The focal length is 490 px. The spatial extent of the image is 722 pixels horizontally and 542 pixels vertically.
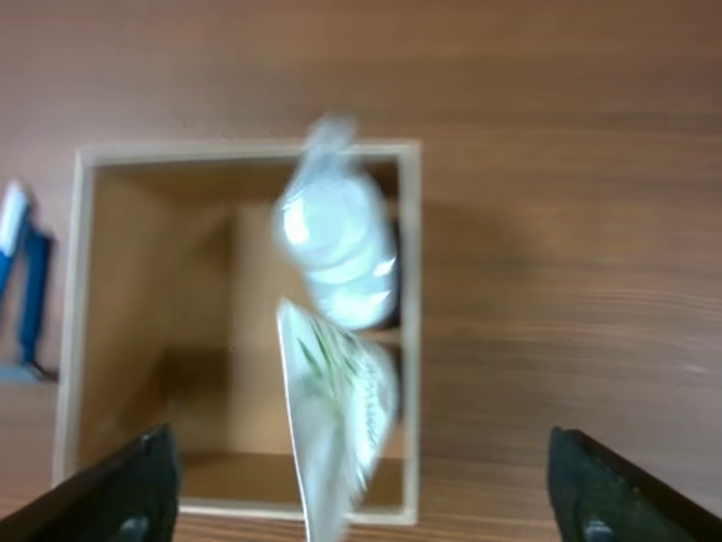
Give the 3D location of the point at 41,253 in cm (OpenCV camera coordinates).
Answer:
(-24.6, -1.3, 38.1)

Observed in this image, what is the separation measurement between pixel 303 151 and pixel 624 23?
10.37 inches

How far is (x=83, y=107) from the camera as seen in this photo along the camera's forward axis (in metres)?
0.396

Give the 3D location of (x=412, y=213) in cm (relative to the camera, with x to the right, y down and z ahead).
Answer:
(2.7, -2.9, 24.8)

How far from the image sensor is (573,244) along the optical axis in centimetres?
33.2

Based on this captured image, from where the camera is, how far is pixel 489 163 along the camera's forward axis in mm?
346

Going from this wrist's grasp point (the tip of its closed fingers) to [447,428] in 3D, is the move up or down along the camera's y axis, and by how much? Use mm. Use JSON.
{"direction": "down", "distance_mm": 73}

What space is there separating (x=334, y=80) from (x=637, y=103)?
219 mm

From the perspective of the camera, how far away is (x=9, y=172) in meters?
0.399

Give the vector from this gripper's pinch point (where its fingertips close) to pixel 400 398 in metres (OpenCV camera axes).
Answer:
(0.017, 0.029, 0.148)

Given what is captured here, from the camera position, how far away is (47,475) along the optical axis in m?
0.367

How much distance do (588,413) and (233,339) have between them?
25.0 centimetres

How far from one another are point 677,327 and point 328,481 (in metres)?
0.273

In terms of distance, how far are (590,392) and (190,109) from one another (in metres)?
0.359

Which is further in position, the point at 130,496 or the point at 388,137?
the point at 388,137

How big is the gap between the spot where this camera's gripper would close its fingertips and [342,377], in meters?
0.082

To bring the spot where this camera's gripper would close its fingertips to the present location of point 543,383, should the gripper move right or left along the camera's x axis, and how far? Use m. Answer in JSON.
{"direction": "right", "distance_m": 0.121}

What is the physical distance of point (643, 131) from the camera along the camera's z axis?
1.095 feet

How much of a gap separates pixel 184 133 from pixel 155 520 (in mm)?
348

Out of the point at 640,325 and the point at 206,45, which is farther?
the point at 206,45

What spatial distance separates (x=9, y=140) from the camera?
0.402 meters

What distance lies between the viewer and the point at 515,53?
13.86 inches

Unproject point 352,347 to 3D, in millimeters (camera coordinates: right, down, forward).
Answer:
(-3, 29, 188)

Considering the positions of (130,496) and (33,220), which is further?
(33,220)

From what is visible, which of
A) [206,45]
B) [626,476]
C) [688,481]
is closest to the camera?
[626,476]

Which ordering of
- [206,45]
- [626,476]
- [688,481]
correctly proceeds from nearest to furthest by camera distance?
1. [626,476]
2. [688,481]
3. [206,45]

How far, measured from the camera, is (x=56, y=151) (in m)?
0.395
